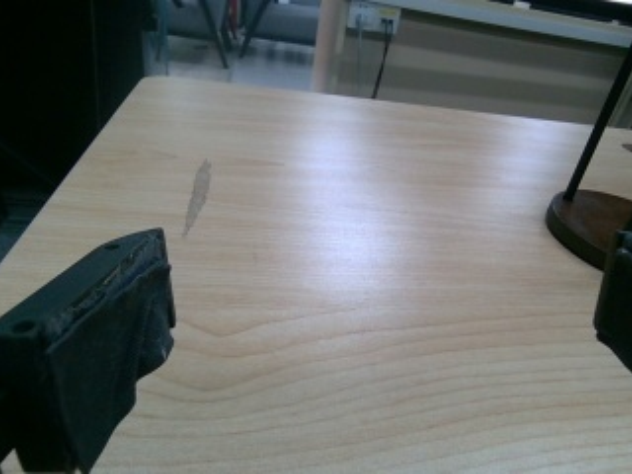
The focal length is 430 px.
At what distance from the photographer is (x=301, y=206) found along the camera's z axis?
259 mm

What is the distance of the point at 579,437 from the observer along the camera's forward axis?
0.482 feet

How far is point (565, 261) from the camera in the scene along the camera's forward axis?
245 mm

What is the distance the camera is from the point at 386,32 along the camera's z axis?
1.425 m

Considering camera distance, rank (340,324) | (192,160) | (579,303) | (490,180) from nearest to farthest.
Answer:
(340,324) → (579,303) → (192,160) → (490,180)

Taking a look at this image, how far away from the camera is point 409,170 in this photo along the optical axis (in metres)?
0.328

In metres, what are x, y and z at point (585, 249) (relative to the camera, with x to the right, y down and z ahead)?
(0.162, 0.008, 0.248)

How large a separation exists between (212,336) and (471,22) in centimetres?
160.0

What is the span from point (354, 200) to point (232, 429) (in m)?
0.170

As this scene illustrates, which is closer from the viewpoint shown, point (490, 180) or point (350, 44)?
point (490, 180)

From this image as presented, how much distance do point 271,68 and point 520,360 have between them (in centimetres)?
332.4

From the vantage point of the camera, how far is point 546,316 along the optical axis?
7.89 inches

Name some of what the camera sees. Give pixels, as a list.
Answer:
- wall socket [376,18]

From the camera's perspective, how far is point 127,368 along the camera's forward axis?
7.5 centimetres

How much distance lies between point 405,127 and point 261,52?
3.518m

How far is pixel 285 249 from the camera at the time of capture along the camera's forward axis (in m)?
0.220

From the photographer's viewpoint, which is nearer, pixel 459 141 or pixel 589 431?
pixel 589 431

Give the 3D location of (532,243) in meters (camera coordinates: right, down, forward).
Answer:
(0.134, 0.004, 0.258)
